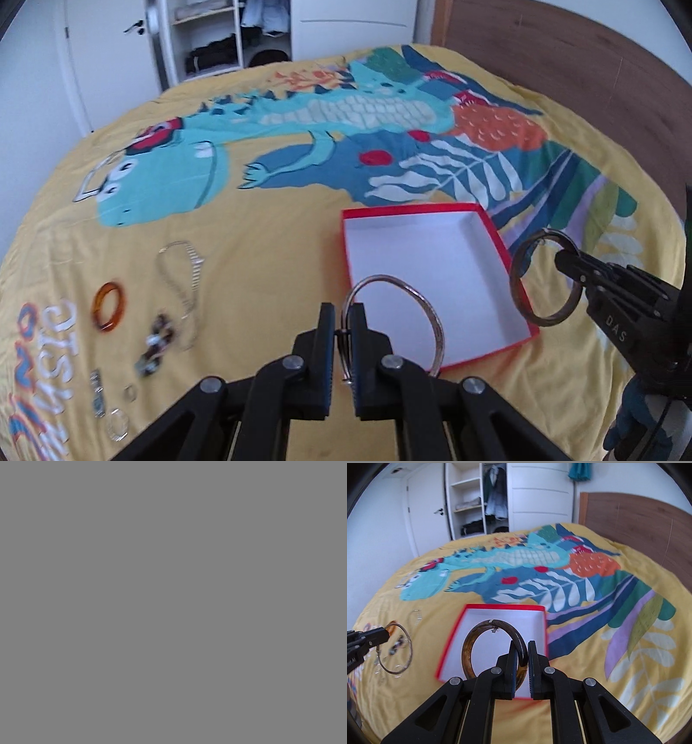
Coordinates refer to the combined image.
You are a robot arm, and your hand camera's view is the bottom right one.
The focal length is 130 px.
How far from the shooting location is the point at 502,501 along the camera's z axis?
1.07 metres

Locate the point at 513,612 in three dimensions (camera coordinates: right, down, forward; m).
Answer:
(-0.022, 0.006, 0.328)

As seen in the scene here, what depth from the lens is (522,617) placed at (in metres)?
0.33

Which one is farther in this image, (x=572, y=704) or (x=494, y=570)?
(x=494, y=570)

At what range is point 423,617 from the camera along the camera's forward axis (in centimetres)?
34.7

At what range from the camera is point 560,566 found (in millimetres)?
531

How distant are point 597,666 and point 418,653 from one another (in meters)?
0.43

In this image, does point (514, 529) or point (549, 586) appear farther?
point (514, 529)

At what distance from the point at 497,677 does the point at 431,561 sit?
982 mm

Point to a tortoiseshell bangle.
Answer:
(468, 647)

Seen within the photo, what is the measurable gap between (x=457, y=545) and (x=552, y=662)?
1.06 m

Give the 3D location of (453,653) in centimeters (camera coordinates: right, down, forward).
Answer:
(-15.8, 9.8, 26.2)

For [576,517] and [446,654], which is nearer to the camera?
[446,654]

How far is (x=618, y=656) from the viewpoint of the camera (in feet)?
0.74

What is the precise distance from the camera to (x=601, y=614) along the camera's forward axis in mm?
314

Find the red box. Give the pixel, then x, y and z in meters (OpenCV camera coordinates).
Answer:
(451, 638), at (-0.162, 0.063, 0.264)

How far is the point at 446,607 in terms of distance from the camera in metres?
0.37

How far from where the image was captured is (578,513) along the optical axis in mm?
1106

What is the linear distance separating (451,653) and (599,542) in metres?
0.82
